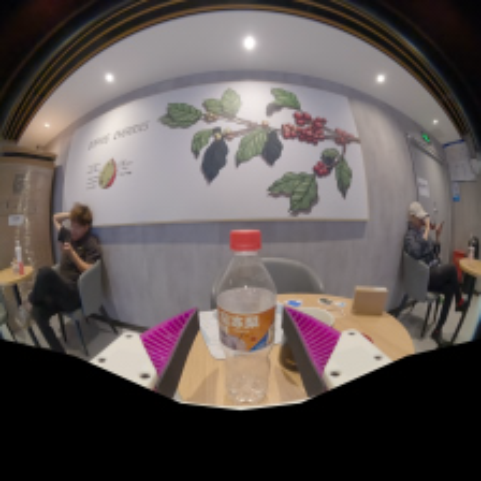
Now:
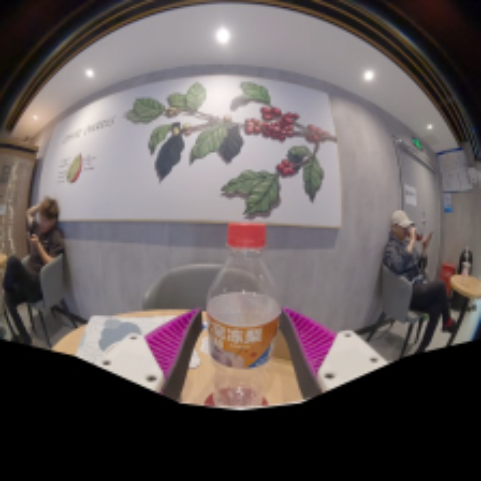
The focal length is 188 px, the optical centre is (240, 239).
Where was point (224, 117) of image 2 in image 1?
[262, 122]
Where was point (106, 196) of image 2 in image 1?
[150, 200]
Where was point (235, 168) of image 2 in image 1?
[278, 170]
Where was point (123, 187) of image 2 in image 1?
[169, 191]
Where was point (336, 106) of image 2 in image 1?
[355, 108]
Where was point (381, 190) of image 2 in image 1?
[398, 184]
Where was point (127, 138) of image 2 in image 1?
[167, 142]
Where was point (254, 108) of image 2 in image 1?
[287, 114]
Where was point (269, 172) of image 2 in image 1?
[307, 173]
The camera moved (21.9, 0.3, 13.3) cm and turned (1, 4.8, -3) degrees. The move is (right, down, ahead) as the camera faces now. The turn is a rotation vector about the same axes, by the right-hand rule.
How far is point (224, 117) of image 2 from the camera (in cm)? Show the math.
In image 1: (262, 122)
Lens distortion: too large to triangulate
Estimated depth ≈ 111.8 cm
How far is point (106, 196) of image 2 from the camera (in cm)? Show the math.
In image 1: (150, 200)
Lens distortion: too large to triangulate
Estimated depth ≈ 109.5 cm
